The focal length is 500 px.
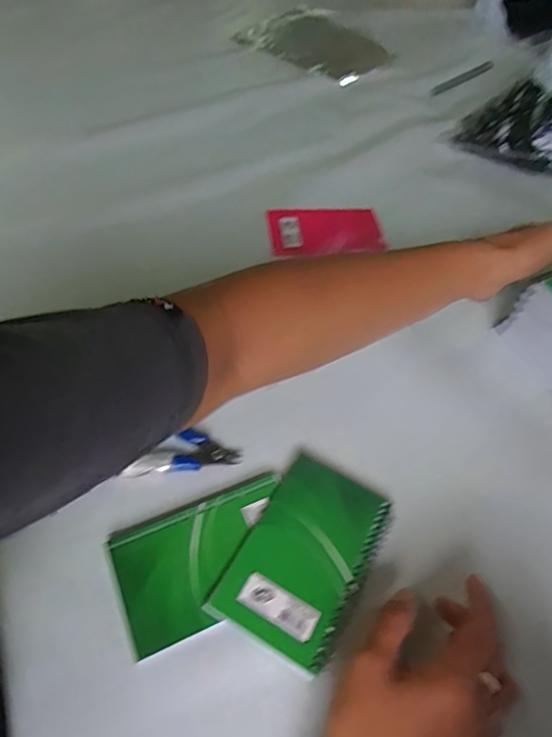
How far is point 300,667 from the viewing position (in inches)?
12.17

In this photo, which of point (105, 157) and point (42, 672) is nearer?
point (42, 672)

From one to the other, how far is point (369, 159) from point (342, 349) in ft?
1.493

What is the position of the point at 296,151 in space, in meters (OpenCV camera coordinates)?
(0.029, -0.300, 0.693)

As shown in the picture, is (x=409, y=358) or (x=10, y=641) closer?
(x=10, y=641)

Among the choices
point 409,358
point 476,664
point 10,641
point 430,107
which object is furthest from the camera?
point 430,107

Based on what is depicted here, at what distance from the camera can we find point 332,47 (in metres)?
0.840

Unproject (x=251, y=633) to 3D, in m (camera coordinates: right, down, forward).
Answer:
(-0.015, 0.169, 0.320)

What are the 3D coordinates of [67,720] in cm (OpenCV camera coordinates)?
(-12.1, 20.4, 29.2)

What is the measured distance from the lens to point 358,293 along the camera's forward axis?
0.323 meters

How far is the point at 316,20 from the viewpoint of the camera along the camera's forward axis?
909 mm

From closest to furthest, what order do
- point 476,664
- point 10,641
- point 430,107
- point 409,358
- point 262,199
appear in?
point 476,664
point 10,641
point 409,358
point 262,199
point 430,107

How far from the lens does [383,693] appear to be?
0.266m

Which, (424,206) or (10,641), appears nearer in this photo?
(10,641)

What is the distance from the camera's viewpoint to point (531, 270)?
1.258ft

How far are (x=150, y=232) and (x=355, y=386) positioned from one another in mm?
352

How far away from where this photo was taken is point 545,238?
1.273ft

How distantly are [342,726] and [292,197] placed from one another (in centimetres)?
56.0

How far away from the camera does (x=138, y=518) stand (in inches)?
14.40

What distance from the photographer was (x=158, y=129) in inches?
27.93

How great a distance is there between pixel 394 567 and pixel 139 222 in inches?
19.17

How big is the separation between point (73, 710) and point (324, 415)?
0.862 feet

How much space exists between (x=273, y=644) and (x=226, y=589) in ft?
0.144
